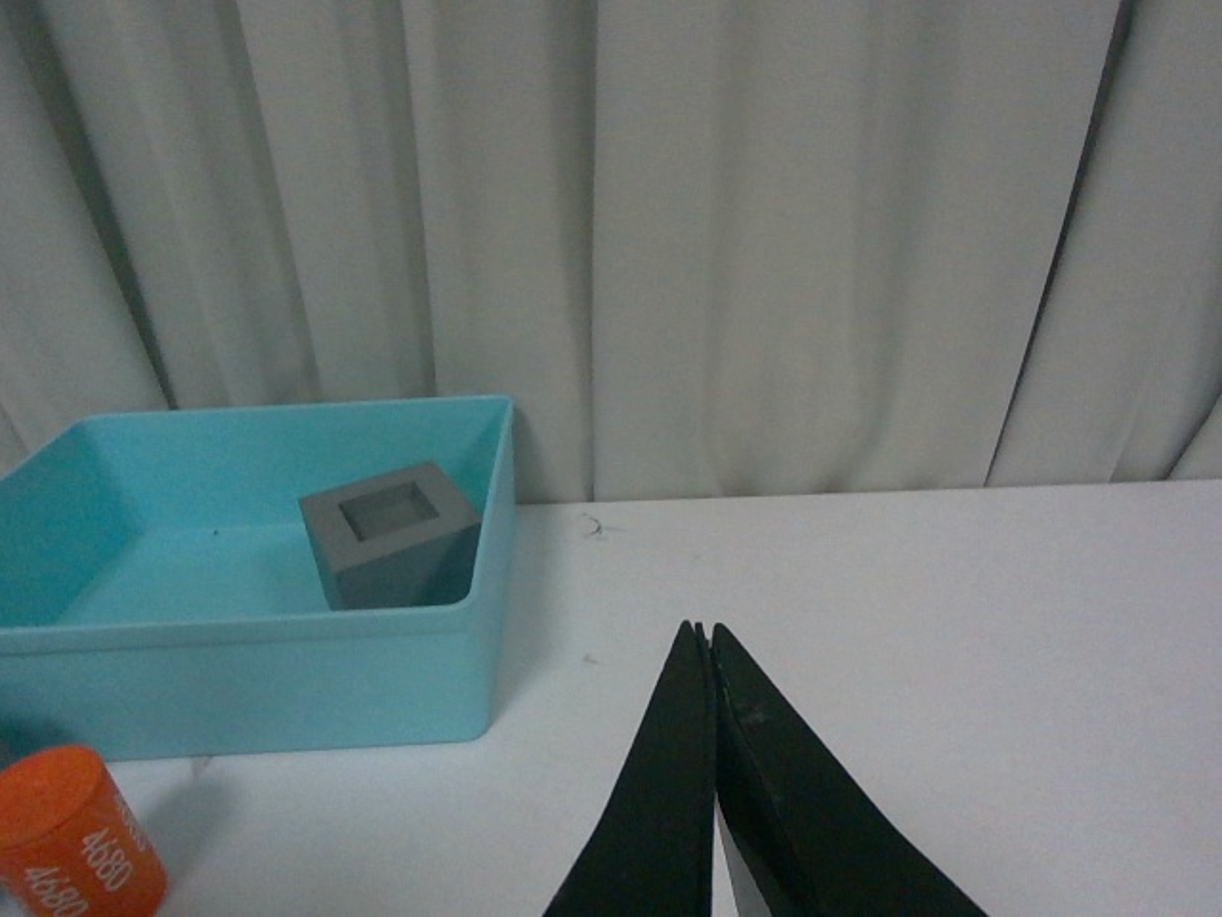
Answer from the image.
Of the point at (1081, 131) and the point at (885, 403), the point at (1081, 131) is higher.
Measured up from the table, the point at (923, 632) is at 0.0 inches.
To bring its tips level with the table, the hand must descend 11.0 inches.
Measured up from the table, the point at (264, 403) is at 3.8 inches.
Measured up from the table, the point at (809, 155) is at 10.3 inches.
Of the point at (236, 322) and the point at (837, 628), the point at (837, 628) is lower.
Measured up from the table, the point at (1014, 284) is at 7.0 inches.
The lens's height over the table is 13.8 inches.
